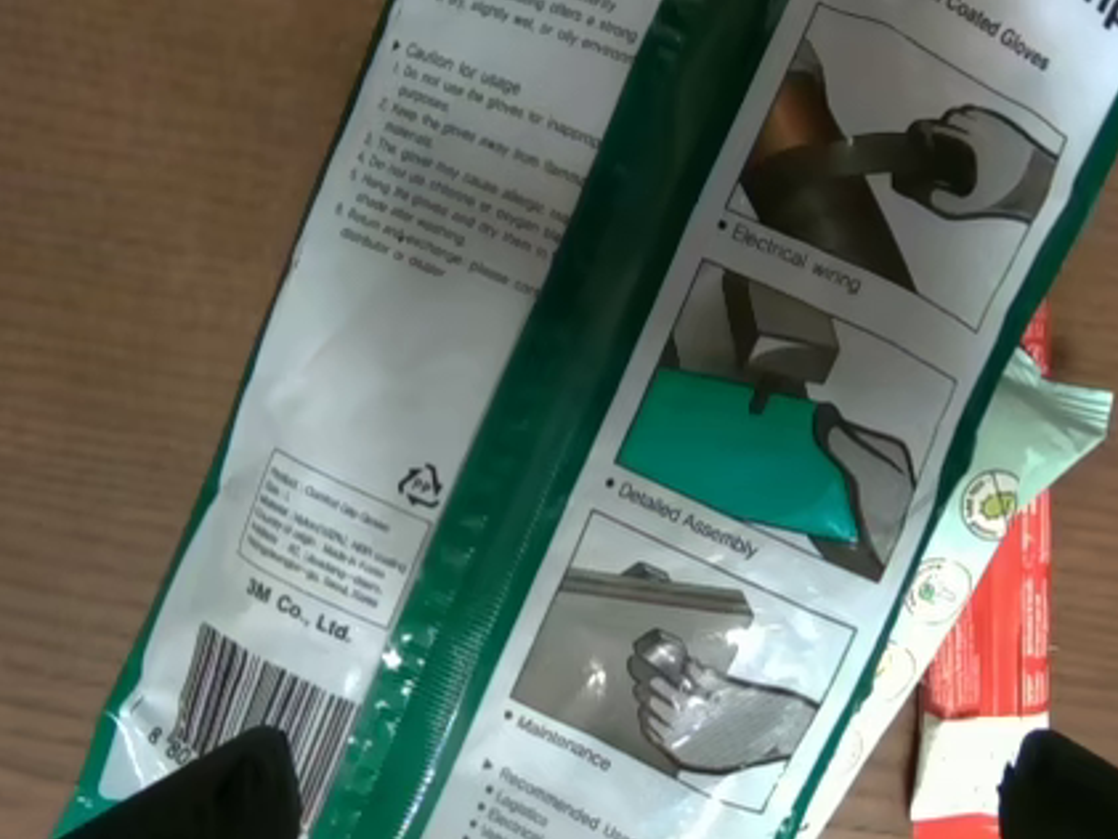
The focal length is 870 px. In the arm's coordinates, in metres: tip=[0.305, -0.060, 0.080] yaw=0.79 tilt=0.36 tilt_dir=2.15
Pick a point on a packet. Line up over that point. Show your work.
Packet: at (569, 511)
Going straight down, the gripper lands at: (611, 631)
Gap right in the image ≈ -0.008 m
Gap up in the image ≈ 0.021 m
Image right, in the arm's axes = (cos(yaw), sin(yaw)) = (cos(0.79), sin(0.79)) = (0.704, 0.710)
Image up, in the arm's axes = (-sin(yaw), cos(yaw)) = (-0.710, 0.704)
Move = gap right * image right + gap up * image up = -0.008 * (0.704, 0.710) + 0.021 * (-0.710, 0.704) = (-0.021, 0.009) m
Goal = tip + move = (0.305, -0.060) + (-0.021, 0.009) = (0.284, -0.051) m
Length of the move = sqrt((-0.021)^2 + 0.009^2) = 0.023 m
Lined up already (within 0.02 m)? 0.023 >= 0.02, so no
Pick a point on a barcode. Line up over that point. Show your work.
Barcode: at (240, 696)
Going straight down, the gripper lands at: (611, 631)
Gap right in the image ≈ -0.071 m
Gap up in the image ≈ -0.018 m
Image right, in the arm's axes = (cos(yaw), sin(yaw)) = (cos(0.79), sin(0.79)) = (0.704, 0.710)
Image up, in the arm's axes = (-sin(yaw), cos(yaw)) = (-0.710, 0.704)
Move = gap right * image right + gap up * image up = -0.071 * (0.704, 0.710) + (-0.018) * (-0.710, 0.704) = (-0.037, -0.063) m
Goal = tip + move = (0.305, -0.060) + (-0.037, -0.063) = (0.268, -0.123) m
Length of the move = sqrt((-0.037)^2 + (-0.063)^2) = 0.073 m
Lined up already (within 0.02 m)? 0.073 >= 0.02, so no
